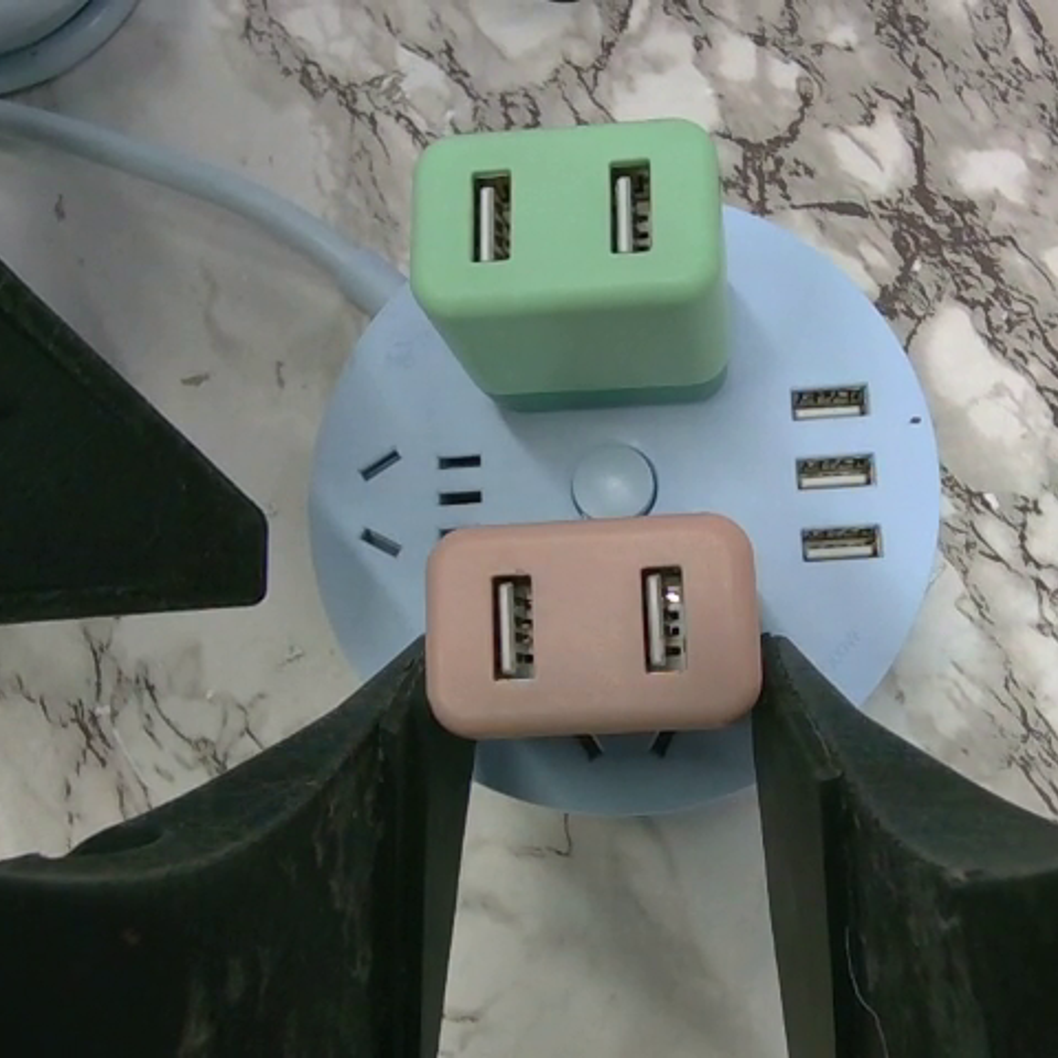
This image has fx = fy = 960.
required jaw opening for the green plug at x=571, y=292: 4 cm
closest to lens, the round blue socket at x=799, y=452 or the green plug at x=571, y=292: the green plug
